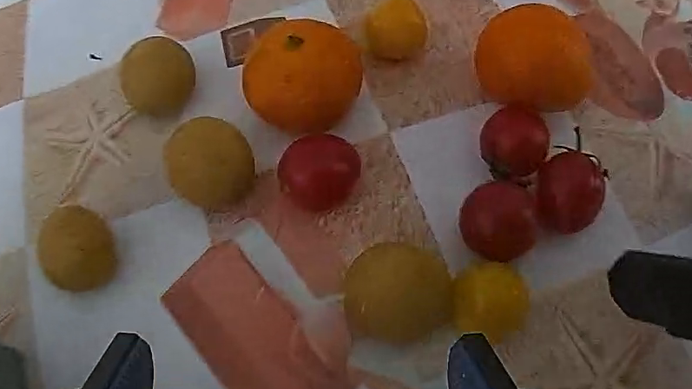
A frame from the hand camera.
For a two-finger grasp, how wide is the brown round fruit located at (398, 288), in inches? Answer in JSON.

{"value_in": 1.1}

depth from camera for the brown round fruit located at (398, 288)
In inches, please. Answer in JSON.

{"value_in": 5.1}

